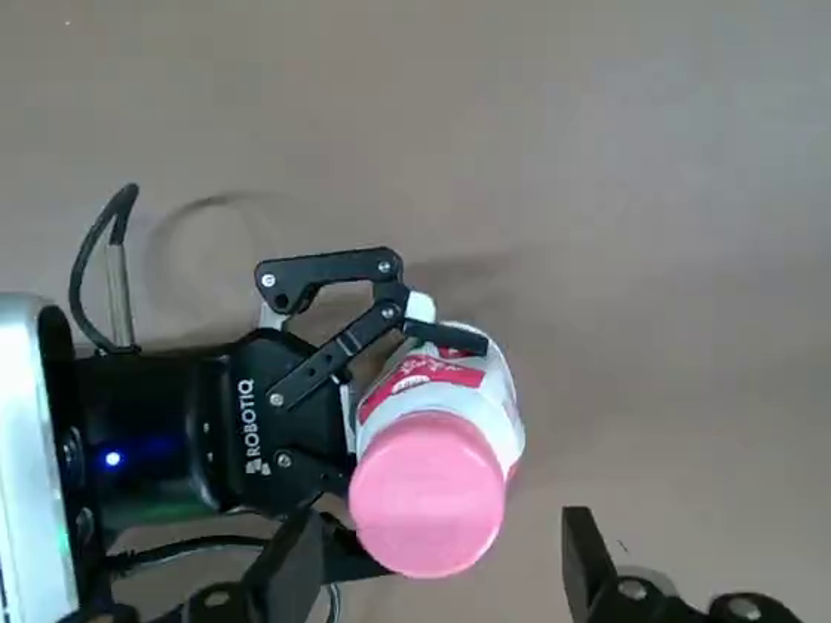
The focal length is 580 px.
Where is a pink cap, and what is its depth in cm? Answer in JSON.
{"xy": [426, 490], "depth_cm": 14.1}
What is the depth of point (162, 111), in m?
0.330
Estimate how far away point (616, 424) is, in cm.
34.9
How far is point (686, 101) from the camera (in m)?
0.339
